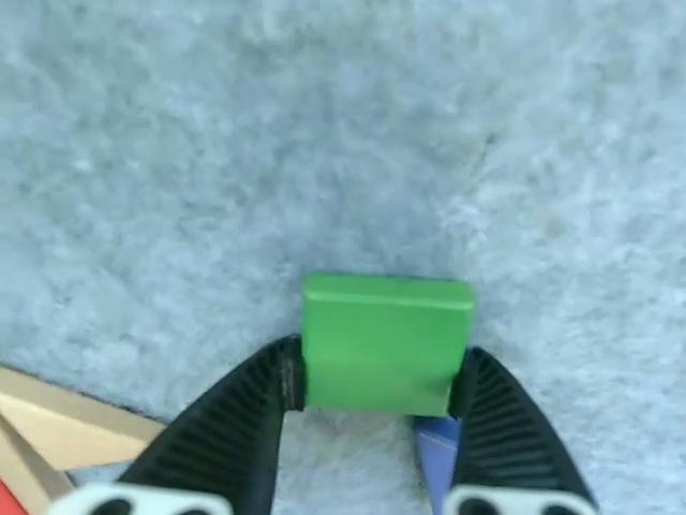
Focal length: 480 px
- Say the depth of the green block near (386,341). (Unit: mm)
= 98
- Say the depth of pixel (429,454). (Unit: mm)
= 123
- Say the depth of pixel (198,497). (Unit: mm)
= 74
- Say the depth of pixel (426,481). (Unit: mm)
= 131
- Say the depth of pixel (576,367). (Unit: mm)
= 115
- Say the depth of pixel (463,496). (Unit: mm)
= 74
